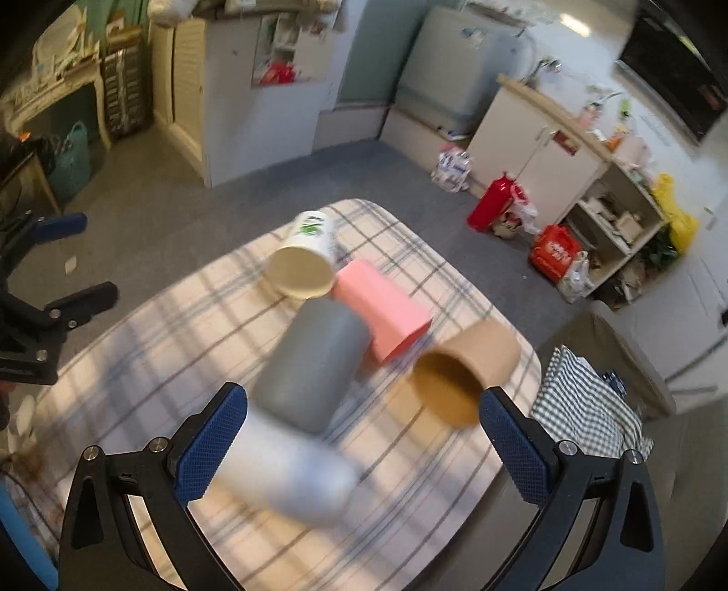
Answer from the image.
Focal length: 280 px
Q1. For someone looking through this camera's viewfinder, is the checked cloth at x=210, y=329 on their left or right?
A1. Left.

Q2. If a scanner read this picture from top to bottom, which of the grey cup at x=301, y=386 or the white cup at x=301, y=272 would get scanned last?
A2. The grey cup.

